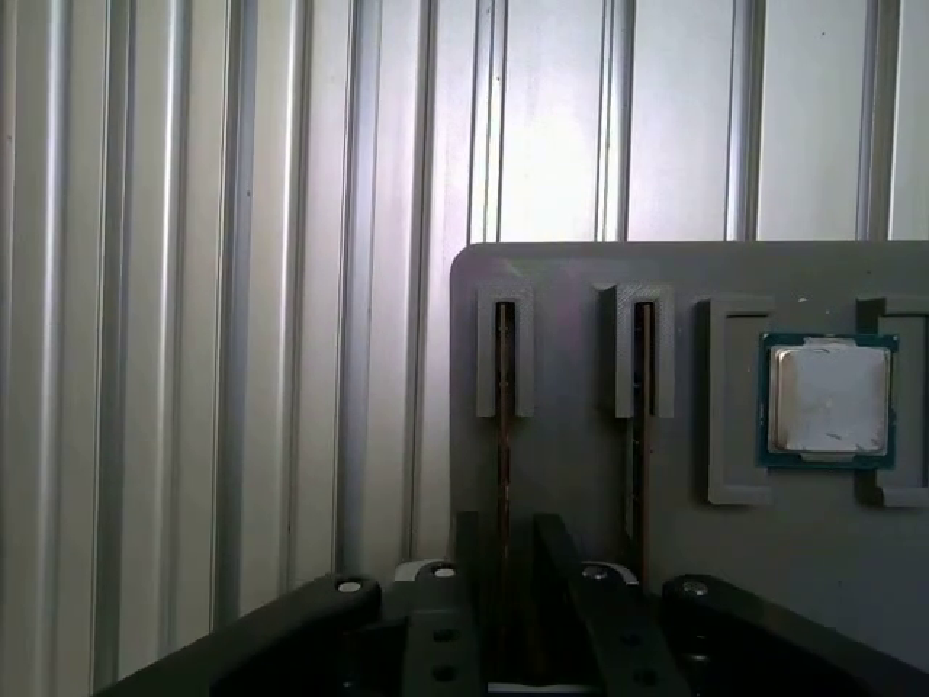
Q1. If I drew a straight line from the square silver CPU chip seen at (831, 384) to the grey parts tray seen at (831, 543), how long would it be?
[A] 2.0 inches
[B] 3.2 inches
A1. A

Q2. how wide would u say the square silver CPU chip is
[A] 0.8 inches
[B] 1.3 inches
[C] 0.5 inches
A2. B

